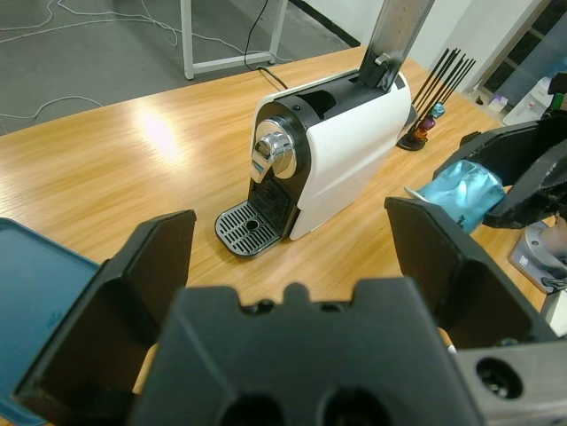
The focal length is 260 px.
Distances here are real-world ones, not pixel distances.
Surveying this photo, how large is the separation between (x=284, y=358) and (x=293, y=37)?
3006mm

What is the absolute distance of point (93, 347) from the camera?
0.218 ft

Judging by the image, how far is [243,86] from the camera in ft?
2.01

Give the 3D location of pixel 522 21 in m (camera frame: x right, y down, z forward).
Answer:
(1.747, -1.563, 1.868)

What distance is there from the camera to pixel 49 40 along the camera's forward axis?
1.67 metres

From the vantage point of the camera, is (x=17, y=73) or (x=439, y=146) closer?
(x=439, y=146)

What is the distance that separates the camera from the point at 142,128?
480 millimetres

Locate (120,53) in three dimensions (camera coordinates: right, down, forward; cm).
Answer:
(-114.3, -119.6, 175.8)

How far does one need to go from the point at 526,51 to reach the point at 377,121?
2.86m

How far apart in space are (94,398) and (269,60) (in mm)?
2420

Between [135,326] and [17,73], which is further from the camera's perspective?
[17,73]

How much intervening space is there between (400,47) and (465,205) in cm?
27.3

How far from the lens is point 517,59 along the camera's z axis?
2.12 metres

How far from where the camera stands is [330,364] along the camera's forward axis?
0.04 meters

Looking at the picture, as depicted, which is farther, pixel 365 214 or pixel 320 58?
pixel 320 58

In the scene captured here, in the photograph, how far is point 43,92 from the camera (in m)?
1.43

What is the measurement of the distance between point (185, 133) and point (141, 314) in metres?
0.49

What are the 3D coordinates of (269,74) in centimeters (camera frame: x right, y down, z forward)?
(-5.0, -39.3, 66.1)

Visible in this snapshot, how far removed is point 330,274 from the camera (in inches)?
16.47

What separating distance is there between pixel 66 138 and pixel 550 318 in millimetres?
896

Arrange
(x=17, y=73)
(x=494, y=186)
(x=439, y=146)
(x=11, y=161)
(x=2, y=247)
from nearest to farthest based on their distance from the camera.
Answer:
(x=494, y=186) → (x=2, y=247) → (x=11, y=161) → (x=439, y=146) → (x=17, y=73)

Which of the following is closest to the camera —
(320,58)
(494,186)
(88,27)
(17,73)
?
(494,186)

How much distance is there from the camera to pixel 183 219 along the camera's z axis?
11.1cm
